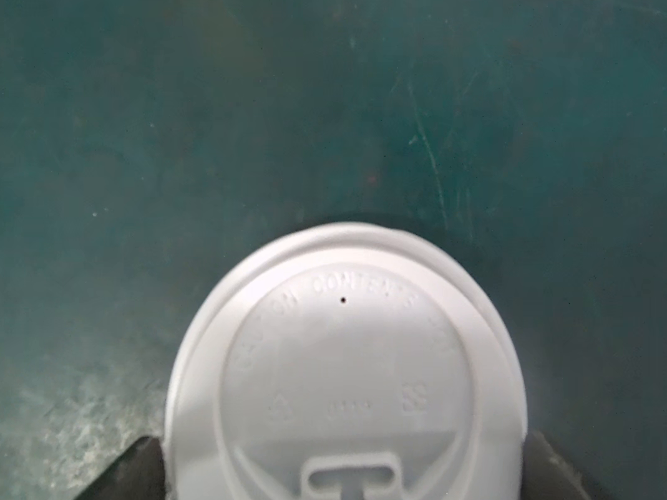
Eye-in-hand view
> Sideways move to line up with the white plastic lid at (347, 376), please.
right 4 mm
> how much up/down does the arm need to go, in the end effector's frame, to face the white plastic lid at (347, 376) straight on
up 12 mm
